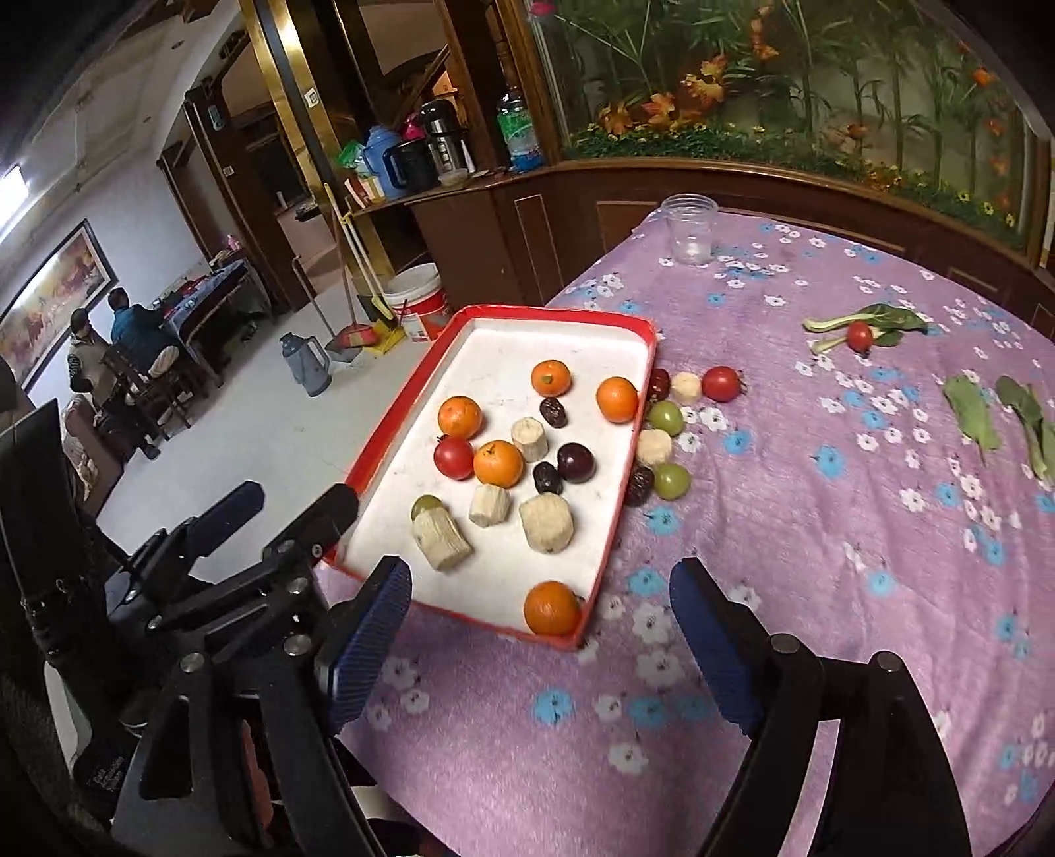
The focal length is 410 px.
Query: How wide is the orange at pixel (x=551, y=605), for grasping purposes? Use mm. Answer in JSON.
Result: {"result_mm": 31}
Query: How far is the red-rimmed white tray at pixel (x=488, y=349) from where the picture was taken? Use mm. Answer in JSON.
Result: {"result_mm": 408}
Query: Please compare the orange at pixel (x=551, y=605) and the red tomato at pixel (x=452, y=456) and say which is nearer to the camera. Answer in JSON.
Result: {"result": "orange"}
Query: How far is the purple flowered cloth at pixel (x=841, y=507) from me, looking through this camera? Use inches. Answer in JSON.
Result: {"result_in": 9.1}
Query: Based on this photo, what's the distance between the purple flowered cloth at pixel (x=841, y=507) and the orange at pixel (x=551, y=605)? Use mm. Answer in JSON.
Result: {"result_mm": 216}
